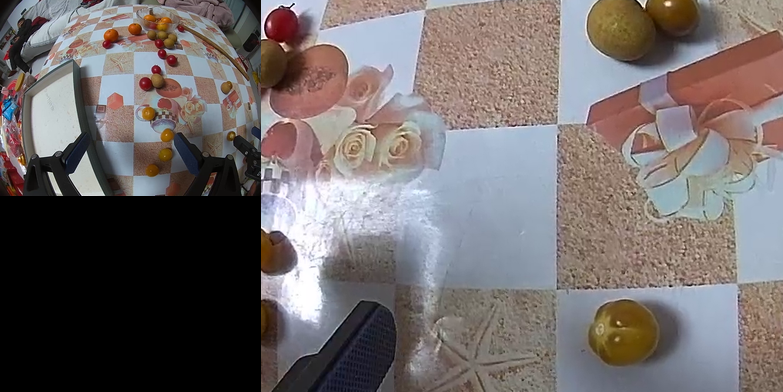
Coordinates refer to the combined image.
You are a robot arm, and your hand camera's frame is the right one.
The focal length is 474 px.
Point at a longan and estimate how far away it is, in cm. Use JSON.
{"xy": [621, 27], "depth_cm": 17.1}
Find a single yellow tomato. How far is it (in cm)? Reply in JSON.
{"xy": [623, 332], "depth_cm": 14.5}
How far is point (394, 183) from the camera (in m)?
0.186
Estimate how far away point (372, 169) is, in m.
0.188
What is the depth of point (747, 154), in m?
0.175
